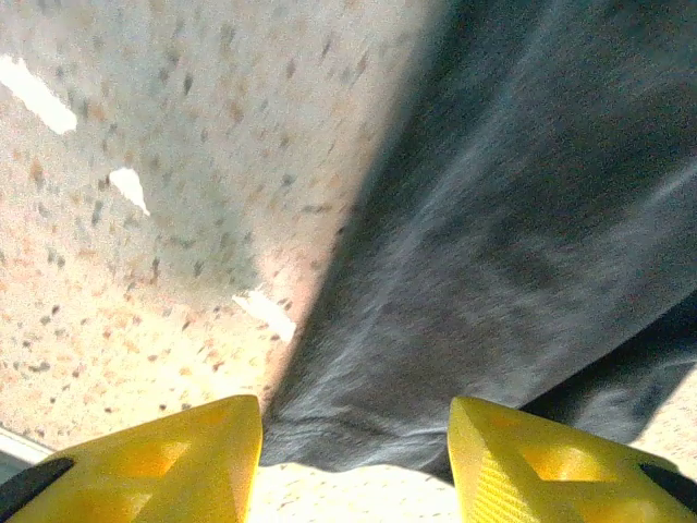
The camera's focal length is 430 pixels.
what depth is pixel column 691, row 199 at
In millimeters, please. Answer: roughly 115 millimeters
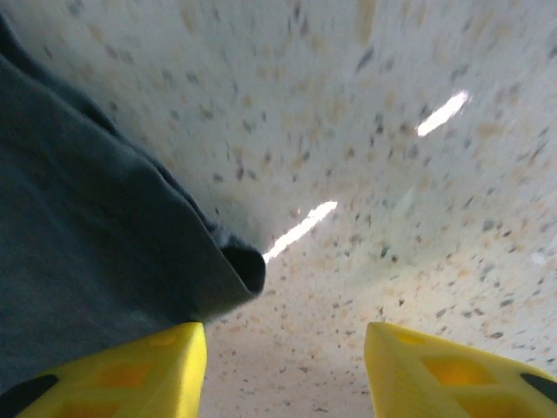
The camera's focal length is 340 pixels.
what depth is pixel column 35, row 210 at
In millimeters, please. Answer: roughly 88 millimeters
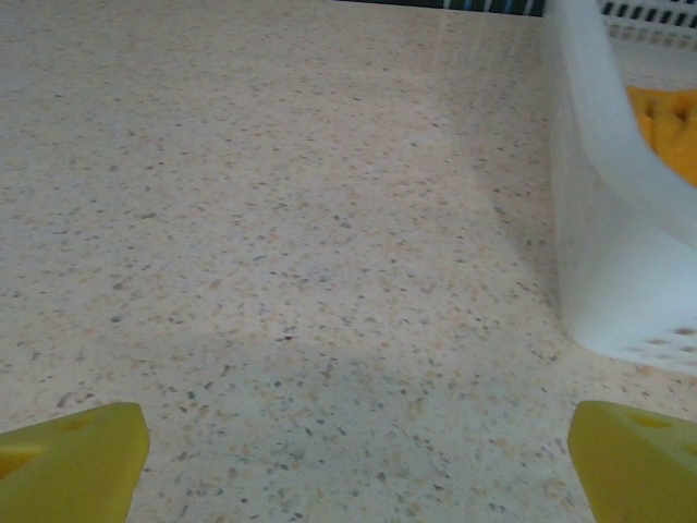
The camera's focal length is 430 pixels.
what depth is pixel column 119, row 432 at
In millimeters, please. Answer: roughly 84 millimeters
